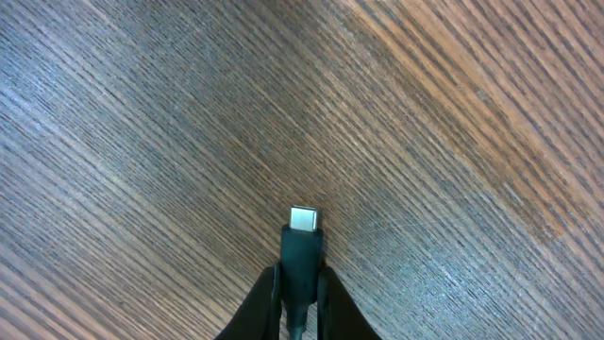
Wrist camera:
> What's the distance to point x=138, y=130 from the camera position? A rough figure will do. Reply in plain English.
Its depth is about 88 mm.
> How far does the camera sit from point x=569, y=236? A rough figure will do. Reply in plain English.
93 mm from the camera.
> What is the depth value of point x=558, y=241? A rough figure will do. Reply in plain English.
I'd estimate 93 mm.
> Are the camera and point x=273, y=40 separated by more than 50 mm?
Yes
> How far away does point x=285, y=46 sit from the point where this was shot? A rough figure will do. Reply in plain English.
Depth: 83 mm.
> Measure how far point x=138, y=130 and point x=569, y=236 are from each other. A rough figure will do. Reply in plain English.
Straight line: 134 mm.
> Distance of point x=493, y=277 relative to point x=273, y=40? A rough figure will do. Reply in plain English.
98 mm
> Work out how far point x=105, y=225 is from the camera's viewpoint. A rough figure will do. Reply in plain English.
95 mm, roughly.
